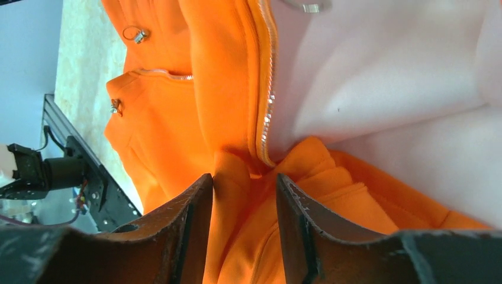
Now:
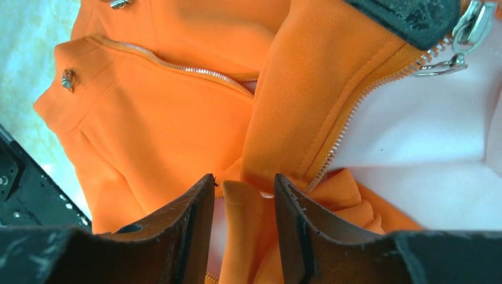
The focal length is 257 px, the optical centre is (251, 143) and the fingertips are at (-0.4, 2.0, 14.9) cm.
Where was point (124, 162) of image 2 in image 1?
[159, 168]
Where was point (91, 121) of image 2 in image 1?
[135, 138]
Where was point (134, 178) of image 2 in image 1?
[166, 181]
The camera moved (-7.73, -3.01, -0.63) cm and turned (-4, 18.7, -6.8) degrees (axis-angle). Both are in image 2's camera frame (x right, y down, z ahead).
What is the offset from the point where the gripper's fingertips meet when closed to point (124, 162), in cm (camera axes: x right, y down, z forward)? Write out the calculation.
In image 1: (159, 168)
Lens distortion: small
With the camera's turn undone = (159, 168) rotated by (4, -18.7, 6.8) degrees = (46, 134)
Disparity in x = 46 - 124 = -78 px
Pixels from centre = 46 - 251 = -205 px
Depth = (focal length * move right - pixels from centre * move ahead) / disparity = (257 * (-7.73) - (-205) * (-0.63)) / (-78) = (-1986.61 - 129.15) / (-78) = -2115.76 / (-78) = 27.1 cm
Right of the camera = (x - centre x) * depth / focal length = (124 - 251) * 27.1 / 257 = -13.4 cm
Down from the camera = (y - centre y) * depth / focal length = (162 - 143) * 27.1 / 257 = 2.0 cm
From the fingertips = (right, down, depth) - fingertips = (-13.4, 2.0, 27.1) - (-0.4, 2.0, 14.9) = (-13.0, 0.0, 12.2) cm
Between the fingers? no
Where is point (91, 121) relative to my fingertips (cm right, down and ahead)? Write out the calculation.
In image 1: (135, 138)
Lens distortion: small
With the camera's turn undone = (135, 138) rotated by (4, -18.7, 6.8) degrees = (13, 93)
Disparity in x = 13 - 91 = -78 px
Pixels from centre = 13 - 251 = -238 px
Depth = (focal length * move right - pixels from centre * move ahead) / disparity = (257 * (-7.73) - (-238) * (-0.63)) / (-78) = (-1986.61 - 149.94) / (-78) = -2136.55 / (-78) = 27.4 cm
Right of the camera ~ -17.2 cm
Down from the camera ~ -2.4 cm
From the fingertips = (right, down, depth) - fingertips = (-17.2, -2.4, 27.4) - (-0.4, 2.0, 14.9) = (-16.8, -4.4, 12.5) cm
Between the fingers? no
